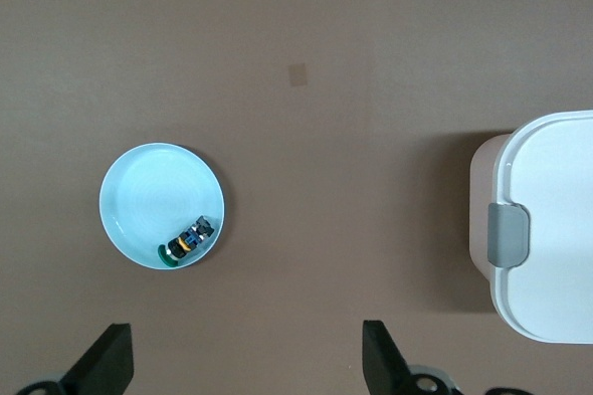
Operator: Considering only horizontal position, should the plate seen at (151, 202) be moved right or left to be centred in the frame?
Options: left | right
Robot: right
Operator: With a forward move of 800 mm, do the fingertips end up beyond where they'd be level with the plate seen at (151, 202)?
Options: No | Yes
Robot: Yes
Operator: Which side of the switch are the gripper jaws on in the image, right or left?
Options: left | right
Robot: right
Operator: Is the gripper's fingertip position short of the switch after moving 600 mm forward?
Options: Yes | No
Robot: No
